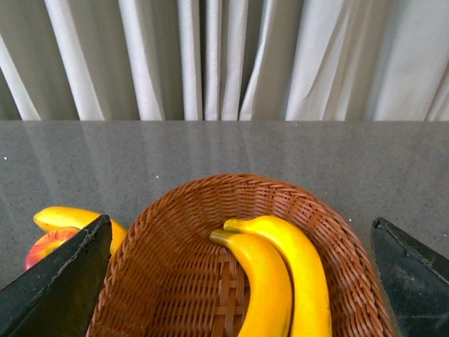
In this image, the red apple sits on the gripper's left.
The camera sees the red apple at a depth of 346 mm.
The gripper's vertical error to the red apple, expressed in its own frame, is 183 mm down.
